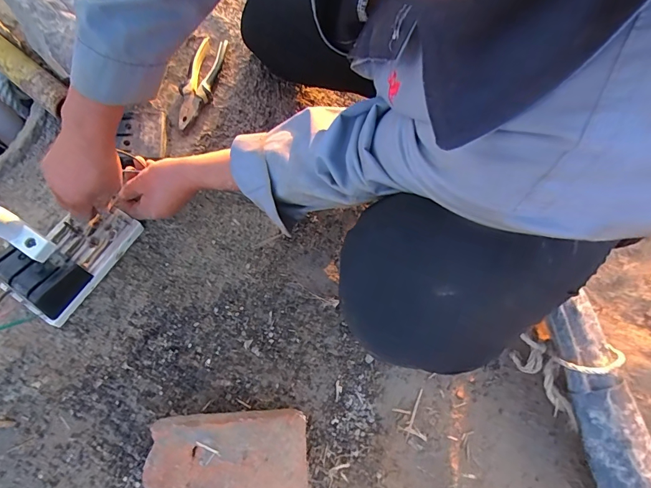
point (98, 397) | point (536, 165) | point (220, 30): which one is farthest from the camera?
point (220, 30)

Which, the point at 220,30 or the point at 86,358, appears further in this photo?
the point at 220,30

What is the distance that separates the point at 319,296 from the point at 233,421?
0.23 metres

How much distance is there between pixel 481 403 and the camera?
0.64 meters

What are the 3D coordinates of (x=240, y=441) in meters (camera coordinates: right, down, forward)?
(-0.113, 0.259, 0.492)

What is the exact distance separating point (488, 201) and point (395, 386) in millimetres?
516

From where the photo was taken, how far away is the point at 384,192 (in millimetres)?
301

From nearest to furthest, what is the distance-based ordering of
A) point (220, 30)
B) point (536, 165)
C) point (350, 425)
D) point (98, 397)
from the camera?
point (536, 165) → point (98, 397) → point (350, 425) → point (220, 30)

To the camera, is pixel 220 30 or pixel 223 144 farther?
pixel 220 30

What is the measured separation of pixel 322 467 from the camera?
22.06 inches

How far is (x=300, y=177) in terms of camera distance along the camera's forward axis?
14.97 inches

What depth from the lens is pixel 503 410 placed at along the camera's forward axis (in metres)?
0.64

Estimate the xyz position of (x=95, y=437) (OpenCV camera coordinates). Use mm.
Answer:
(-315, 266, 492)

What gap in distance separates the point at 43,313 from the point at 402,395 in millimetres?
533

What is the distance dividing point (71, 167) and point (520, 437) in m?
0.74

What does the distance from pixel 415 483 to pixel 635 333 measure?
18.11 inches

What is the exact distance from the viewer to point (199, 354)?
0.55 metres

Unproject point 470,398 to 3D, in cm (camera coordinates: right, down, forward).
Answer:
(22.8, 24.7, 64.0)

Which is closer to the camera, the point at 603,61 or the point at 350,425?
the point at 603,61

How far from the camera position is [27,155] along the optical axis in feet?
1.88

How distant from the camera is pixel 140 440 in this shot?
19.76 inches

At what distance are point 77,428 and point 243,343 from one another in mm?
250

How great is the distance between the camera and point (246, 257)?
23.70 inches
